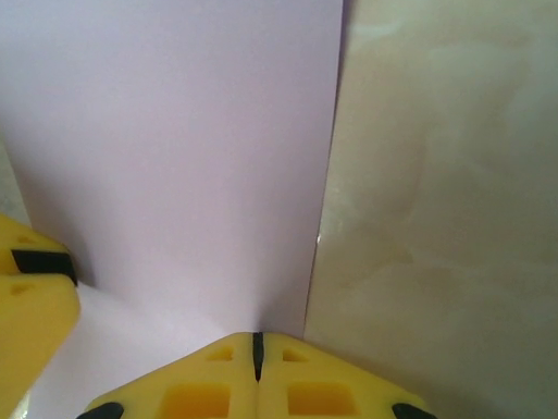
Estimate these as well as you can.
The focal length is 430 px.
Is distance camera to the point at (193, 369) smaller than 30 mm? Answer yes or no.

No.

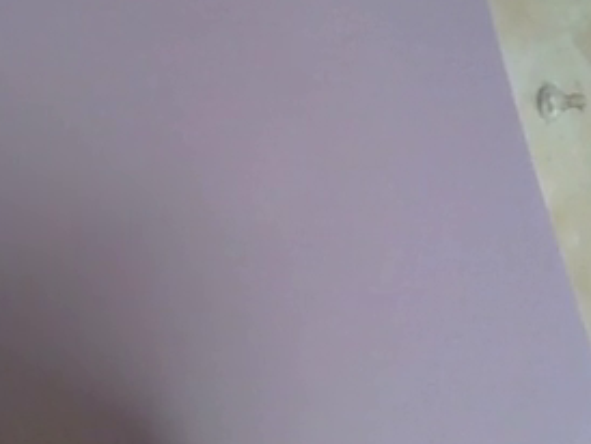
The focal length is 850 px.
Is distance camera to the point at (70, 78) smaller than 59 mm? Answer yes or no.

No.

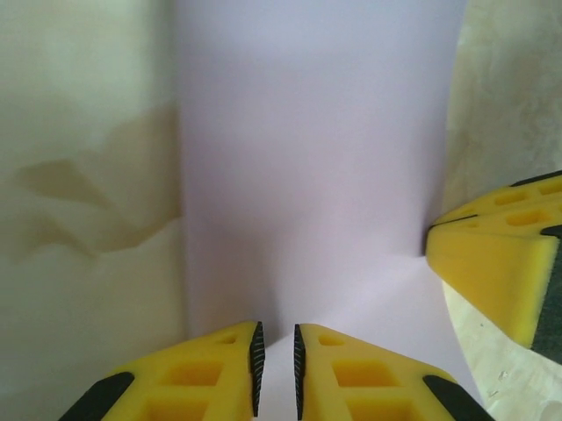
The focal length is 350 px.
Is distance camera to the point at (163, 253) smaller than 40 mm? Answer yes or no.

No.

